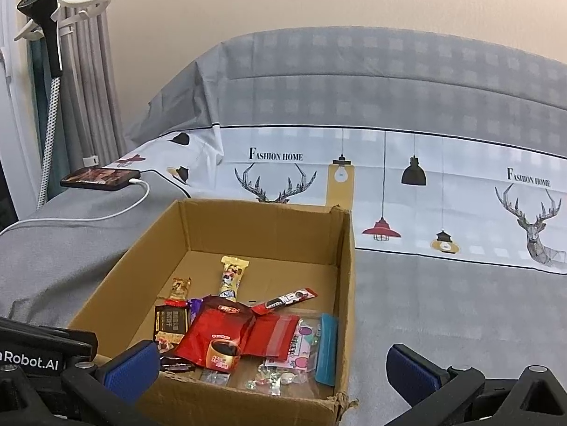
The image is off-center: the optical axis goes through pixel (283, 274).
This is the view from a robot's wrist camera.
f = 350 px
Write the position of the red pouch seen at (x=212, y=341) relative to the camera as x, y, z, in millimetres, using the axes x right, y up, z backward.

(-72, -93, -404)

